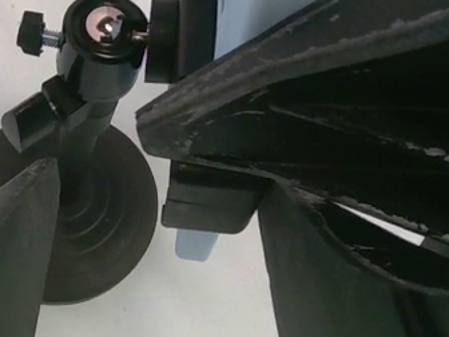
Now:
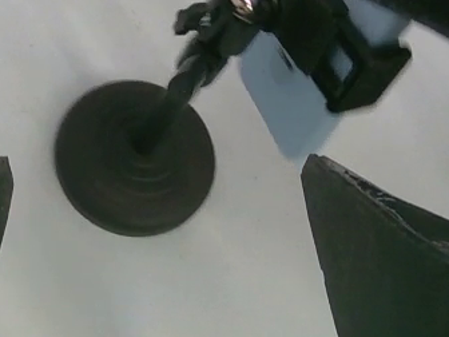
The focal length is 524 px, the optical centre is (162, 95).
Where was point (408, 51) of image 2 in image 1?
moved
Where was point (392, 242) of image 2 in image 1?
on the gripper
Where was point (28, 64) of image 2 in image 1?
out of view
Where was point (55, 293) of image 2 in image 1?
out of view
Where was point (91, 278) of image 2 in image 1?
out of view
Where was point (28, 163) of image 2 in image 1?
out of view
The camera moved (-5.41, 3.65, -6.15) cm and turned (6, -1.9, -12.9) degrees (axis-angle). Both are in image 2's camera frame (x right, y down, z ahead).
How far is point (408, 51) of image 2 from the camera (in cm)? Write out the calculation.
Match in image 1: it moved, so can't triangulate
Depth by eye ~ 21.1 cm
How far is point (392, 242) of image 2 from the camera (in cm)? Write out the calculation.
Match in image 1: it moves with the camera, so can't triangulate
Depth by eye ~ 9.1 cm
